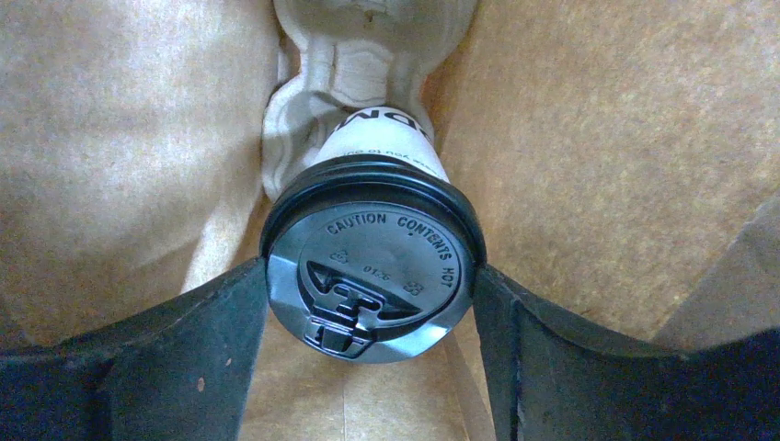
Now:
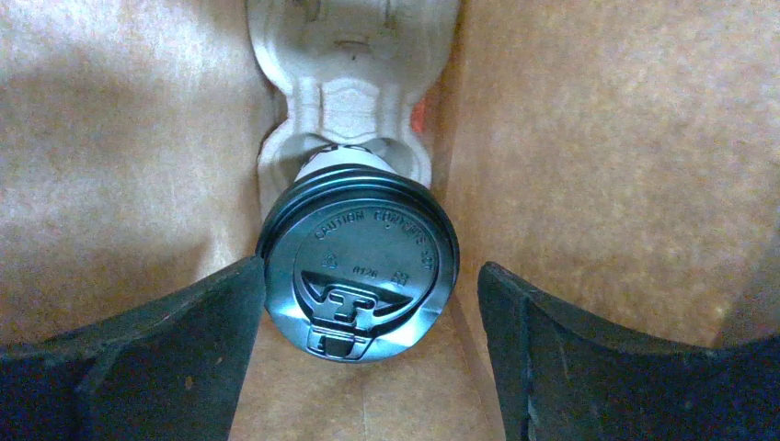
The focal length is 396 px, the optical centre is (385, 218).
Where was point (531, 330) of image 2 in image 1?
on the gripper
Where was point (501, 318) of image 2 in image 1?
on the gripper
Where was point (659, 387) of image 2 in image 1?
on the gripper
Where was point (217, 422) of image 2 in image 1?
on the gripper
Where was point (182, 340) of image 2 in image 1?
on the gripper
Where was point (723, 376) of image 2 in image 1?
on the gripper
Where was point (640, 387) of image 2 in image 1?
on the gripper
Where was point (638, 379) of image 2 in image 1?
on the gripper
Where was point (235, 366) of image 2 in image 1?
on the gripper
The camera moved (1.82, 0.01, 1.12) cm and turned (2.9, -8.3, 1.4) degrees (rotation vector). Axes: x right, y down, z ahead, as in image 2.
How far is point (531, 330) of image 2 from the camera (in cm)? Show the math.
Same point in image 1: it moves with the camera, so can't triangulate
Estimated depth ≈ 9.5 cm
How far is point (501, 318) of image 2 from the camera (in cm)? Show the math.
Same point in image 1: it moves with the camera, so can't triangulate
Estimated depth ≈ 11.8 cm
